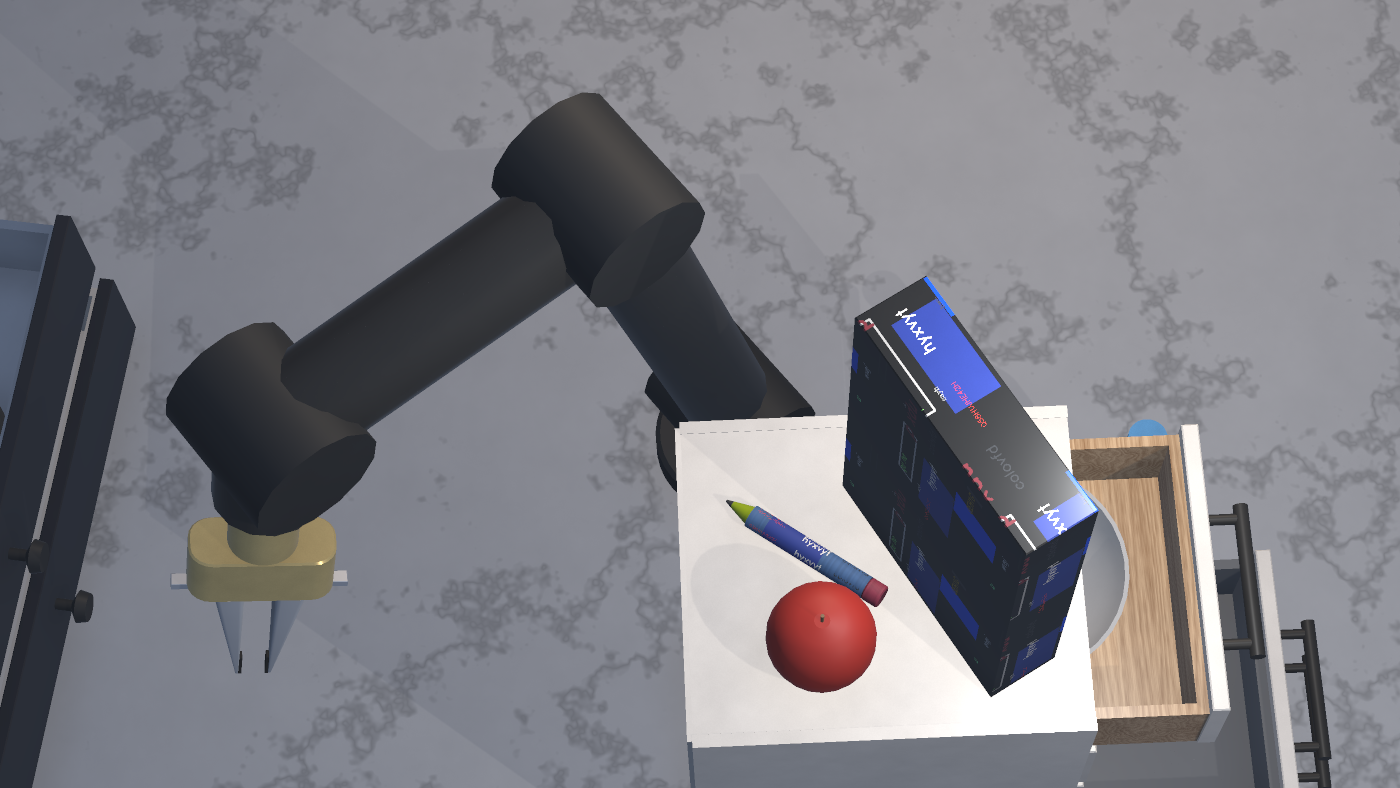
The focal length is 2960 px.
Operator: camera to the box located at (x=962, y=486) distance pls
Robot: Approximately 1.78 meters.
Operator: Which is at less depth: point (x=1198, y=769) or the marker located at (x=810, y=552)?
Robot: The marker located at (x=810, y=552).
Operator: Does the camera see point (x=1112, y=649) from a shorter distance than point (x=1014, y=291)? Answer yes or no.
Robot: Yes.
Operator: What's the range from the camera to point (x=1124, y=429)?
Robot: Approximately 2.57 meters.
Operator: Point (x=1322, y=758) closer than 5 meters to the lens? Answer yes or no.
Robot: Yes.
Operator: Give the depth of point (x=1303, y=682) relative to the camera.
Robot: Approximately 2.48 meters.
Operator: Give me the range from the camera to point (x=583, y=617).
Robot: Approximately 2.51 meters.
